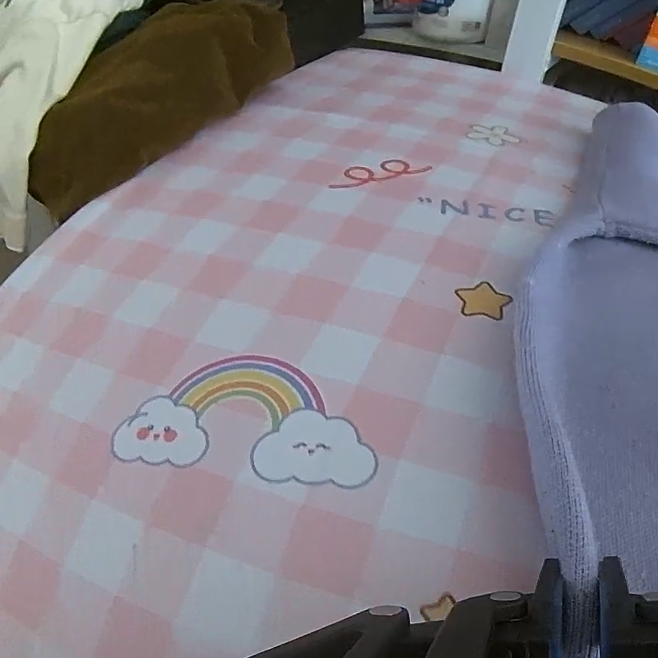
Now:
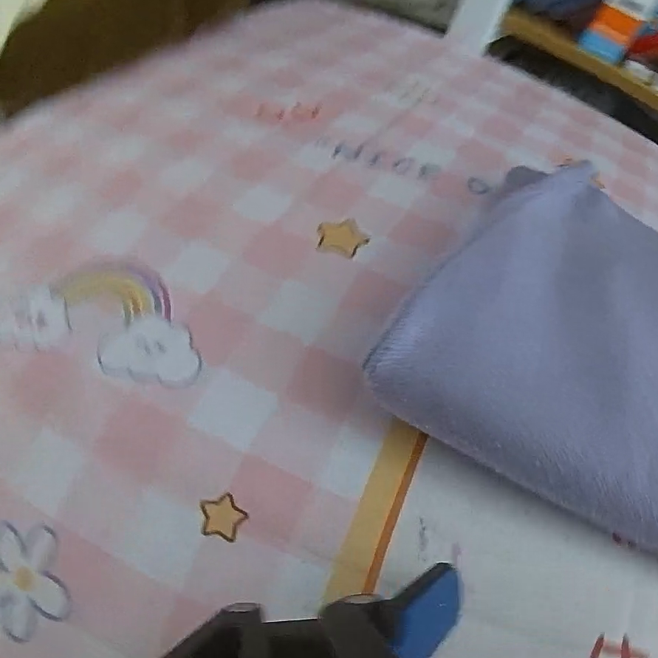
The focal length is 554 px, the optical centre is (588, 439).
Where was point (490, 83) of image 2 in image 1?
[566, 114]
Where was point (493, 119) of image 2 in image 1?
[580, 152]
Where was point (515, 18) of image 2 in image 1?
[564, 43]
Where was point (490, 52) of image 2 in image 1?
[546, 80]
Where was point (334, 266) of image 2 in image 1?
[486, 334]
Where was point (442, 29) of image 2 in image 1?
[496, 65]
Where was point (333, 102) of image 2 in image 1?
[419, 156]
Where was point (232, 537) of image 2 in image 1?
hidden
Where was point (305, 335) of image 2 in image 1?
[480, 413]
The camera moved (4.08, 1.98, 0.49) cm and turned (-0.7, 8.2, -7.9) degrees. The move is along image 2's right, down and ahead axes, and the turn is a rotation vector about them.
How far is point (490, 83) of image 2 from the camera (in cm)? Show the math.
Match in image 1: (566, 114)
Lens distortion: too large to triangulate
Depth by eye ≈ 38.2 cm
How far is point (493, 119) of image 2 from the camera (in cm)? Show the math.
Match in image 1: (580, 152)
Lens distortion: too large to triangulate
Depth by eye ≈ 34.5 cm
